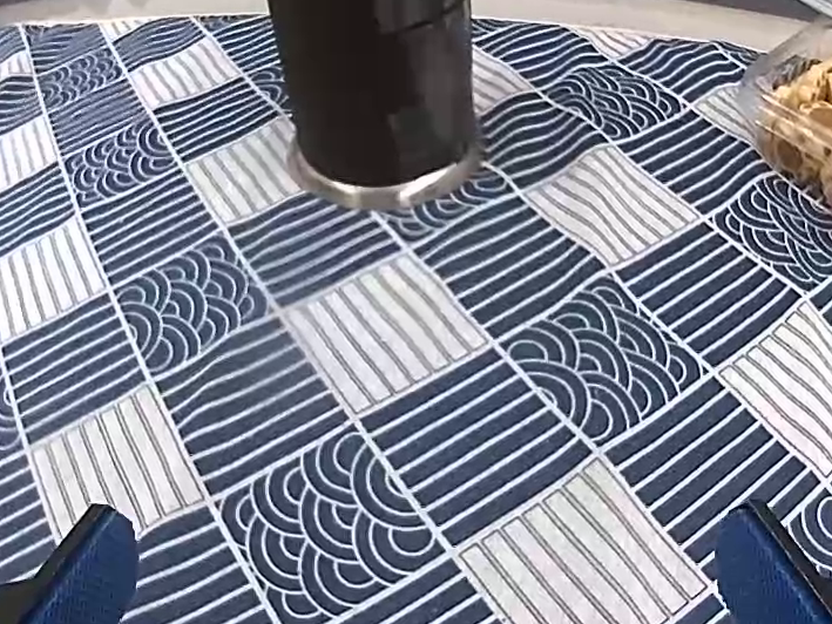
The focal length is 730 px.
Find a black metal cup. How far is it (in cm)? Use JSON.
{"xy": [370, 13], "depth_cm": 31.3}
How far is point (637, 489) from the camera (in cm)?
28.6
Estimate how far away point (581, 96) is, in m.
0.449
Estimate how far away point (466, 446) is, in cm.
30.7
